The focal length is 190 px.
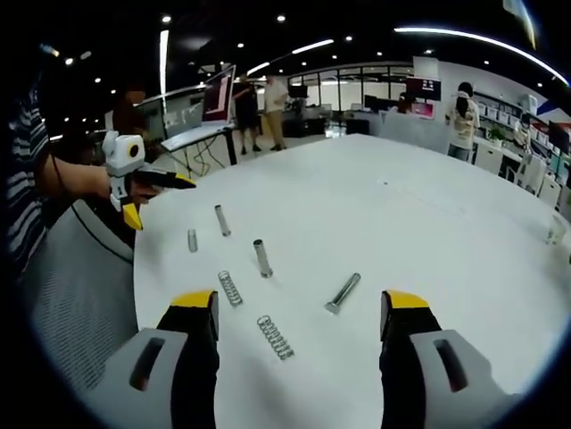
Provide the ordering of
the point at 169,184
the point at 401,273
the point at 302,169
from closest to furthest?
the point at 401,273, the point at 169,184, the point at 302,169

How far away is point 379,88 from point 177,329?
565.4 centimetres

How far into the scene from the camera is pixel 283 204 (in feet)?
1.336

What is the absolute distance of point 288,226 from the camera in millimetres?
336

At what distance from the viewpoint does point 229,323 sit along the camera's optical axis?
183 millimetres

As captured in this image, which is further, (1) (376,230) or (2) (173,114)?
(2) (173,114)

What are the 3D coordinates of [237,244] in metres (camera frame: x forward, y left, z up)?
(0.304, 0.092, -0.054)

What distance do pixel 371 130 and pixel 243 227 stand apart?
446.9 cm

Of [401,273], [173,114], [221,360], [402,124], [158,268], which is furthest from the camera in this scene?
[173,114]

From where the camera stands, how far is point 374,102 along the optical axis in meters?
3.769

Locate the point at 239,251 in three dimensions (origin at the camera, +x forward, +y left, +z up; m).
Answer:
(0.290, 0.085, -0.063)

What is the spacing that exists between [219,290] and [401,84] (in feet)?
17.888

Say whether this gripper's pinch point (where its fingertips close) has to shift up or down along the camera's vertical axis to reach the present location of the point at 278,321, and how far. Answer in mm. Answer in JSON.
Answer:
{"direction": "down", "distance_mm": 59}

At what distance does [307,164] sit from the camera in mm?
622

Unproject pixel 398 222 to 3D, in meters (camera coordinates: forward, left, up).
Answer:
(0.312, -0.195, -0.020)

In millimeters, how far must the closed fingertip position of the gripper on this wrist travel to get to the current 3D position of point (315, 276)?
115

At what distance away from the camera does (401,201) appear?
1.230ft

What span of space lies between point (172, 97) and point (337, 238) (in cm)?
581.4

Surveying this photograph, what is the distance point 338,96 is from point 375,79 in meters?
1.236

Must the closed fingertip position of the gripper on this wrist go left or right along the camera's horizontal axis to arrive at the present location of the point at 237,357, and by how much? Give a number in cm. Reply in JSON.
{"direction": "left", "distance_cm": 6.1}

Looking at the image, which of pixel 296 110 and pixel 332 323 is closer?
pixel 332 323

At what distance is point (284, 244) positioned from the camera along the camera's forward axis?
0.296m

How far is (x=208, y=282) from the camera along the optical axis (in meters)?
0.235

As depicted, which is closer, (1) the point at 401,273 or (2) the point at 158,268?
(1) the point at 401,273

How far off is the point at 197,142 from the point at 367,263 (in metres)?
0.629

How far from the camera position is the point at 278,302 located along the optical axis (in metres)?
0.207

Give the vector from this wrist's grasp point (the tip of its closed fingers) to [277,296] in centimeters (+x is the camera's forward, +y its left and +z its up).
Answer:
(9.0, 2.3, -4.1)
